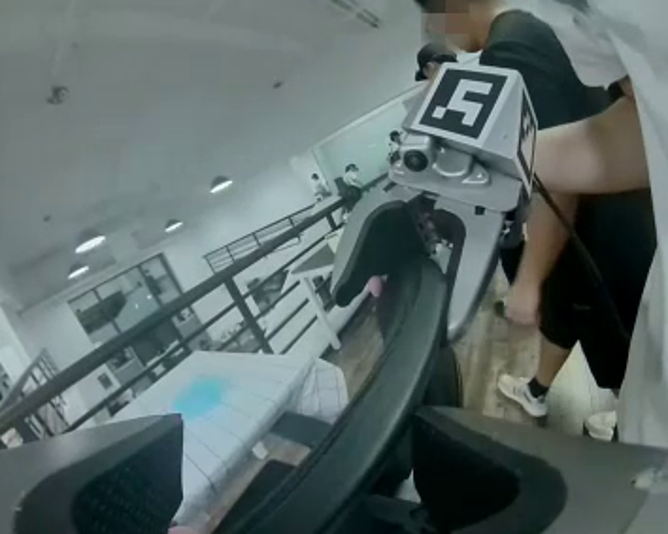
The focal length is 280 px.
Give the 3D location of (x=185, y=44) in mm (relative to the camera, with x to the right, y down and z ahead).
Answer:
(-1535, -2496, 2405)

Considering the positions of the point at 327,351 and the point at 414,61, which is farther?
the point at 414,61

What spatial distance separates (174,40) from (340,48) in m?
3.035

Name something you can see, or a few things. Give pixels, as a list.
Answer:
- backrest (404, 348)

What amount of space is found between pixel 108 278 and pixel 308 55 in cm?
594.2

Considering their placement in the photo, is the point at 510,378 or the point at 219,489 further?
the point at 510,378

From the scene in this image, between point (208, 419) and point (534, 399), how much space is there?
1.322 m

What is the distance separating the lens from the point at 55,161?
8.108ft

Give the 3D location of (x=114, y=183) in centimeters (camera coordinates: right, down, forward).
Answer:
(-364.4, -144.0, 383.3)

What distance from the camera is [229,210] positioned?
5887mm

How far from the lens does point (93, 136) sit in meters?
2.651

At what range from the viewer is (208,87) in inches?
131.02

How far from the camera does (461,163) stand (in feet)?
0.655

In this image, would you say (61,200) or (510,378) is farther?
(61,200)

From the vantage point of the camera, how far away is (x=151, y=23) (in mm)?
1874

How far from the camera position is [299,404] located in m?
0.769

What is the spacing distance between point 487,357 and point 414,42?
15.729ft

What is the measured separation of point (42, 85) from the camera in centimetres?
155.3
